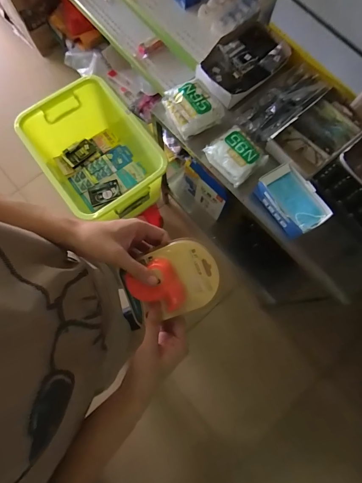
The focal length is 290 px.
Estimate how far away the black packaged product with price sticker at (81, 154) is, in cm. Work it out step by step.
Endpoints: (65, 161), (94, 142)
True span ≈ 15.5 cm
Span in pixels = √((94 - 65)² + (161 - 142)²) = 35 px
Depth = focal length · true span / span in pixels = 290 · 15.5 / 35 = 128.4 cm
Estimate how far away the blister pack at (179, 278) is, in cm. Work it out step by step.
Endpoints: (127, 297), (216, 263)
True span ≈ 14.1 cm
Span in pixels = √((216 - 127)² + (297 - 263)²) = 95 px
Depth = focal length · true span / span in pixels = 290 · 14.1 / 95 = 43.0 cm
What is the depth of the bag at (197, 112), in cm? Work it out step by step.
Endpoints: (170, 119), (214, 96)
True span ≈ 14.4 cm
Span in pixels = √((214 - 170)² + (119 - 96)²) = 50 px
Depth = focal length · true span / span in pixels = 290 · 14.4 / 50 = 83.5 cm
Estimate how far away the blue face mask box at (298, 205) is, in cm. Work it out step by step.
Endpoints: (269, 171), (315, 228)
True span ≈ 20.3 cm
Span in pixels = √((315 - 269)² + (228 - 171)²) = 73 px
Depth = focal length · true span / span in pixels = 290 · 20.3 / 73 = 80.6 cm
